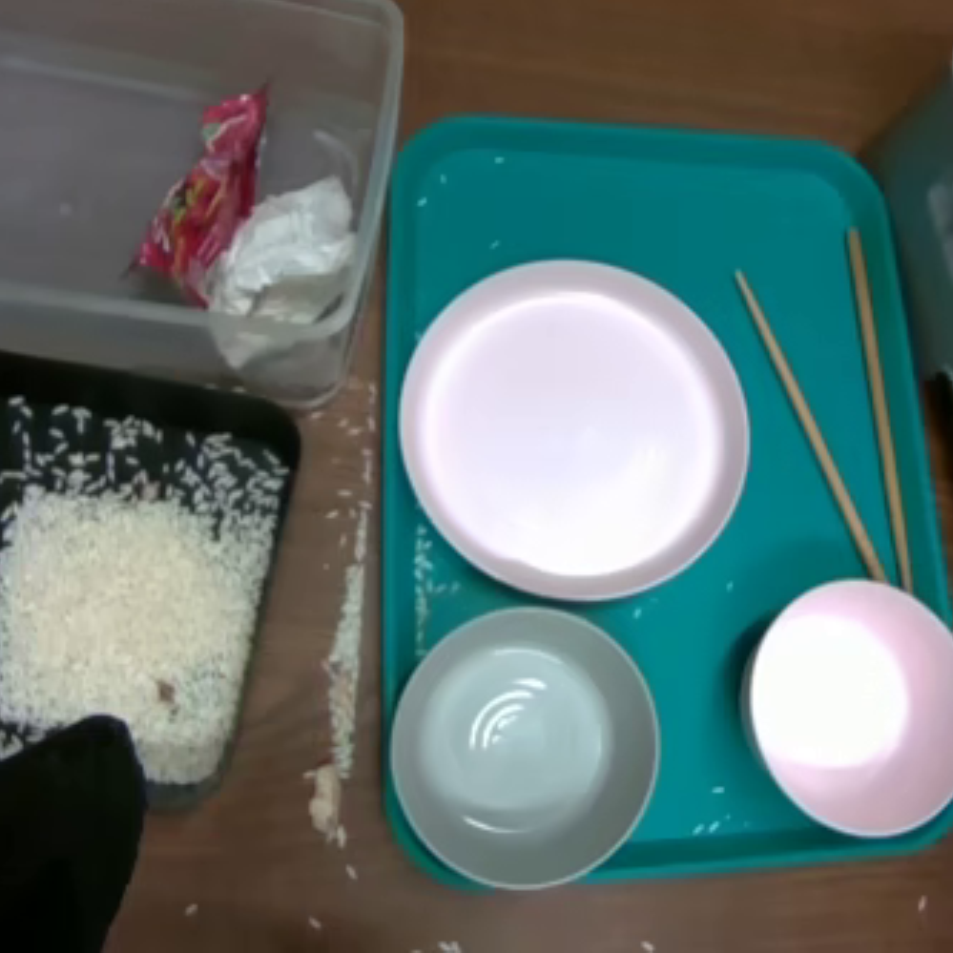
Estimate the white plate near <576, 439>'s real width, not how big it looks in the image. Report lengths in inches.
The breadth of the white plate near <576, 439> is about 7.3 in.
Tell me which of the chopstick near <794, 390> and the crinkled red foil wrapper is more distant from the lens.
When the chopstick near <794, 390> and the crinkled red foil wrapper are compared by camera distance, the farther is the chopstick.
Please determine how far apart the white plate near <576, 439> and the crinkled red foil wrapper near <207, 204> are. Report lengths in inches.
The estimated distance from the crinkled red foil wrapper near <207, 204> to the white plate near <576, 439> is 8.7 in.
